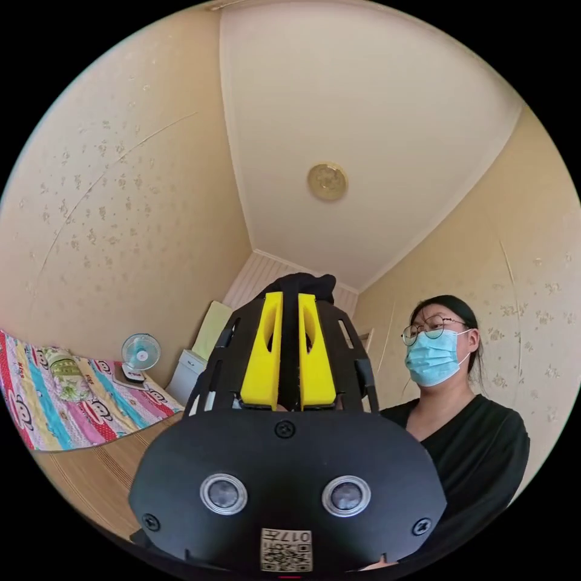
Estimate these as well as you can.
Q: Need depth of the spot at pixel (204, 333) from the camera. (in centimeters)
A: It's about 272.6 cm away.
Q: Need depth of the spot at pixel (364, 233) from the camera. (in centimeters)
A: It's about 233.0 cm away.
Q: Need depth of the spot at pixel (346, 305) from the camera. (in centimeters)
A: It's about 353.0 cm away.
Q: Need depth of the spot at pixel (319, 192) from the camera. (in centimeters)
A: It's about 200.5 cm away.
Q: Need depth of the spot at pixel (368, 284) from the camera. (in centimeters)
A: It's about 333.1 cm away.
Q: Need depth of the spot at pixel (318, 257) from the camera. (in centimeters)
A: It's about 329.4 cm away.
